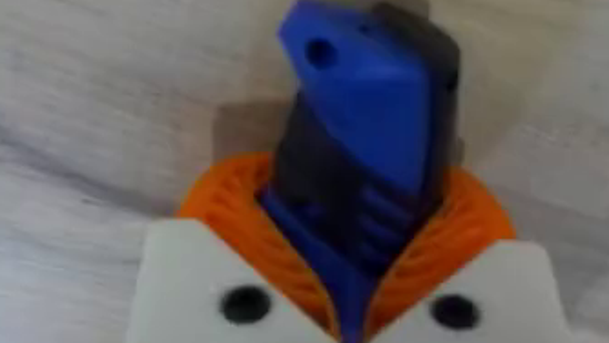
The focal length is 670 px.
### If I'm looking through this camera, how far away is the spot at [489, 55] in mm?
Depth: 181 millimetres.

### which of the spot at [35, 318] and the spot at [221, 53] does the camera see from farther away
Looks like the spot at [35, 318].

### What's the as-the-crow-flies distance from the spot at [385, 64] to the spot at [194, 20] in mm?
Roughly 52 millimetres in a straight line.

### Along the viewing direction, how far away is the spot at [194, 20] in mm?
The spot at [194, 20] sits about 175 millimetres away.

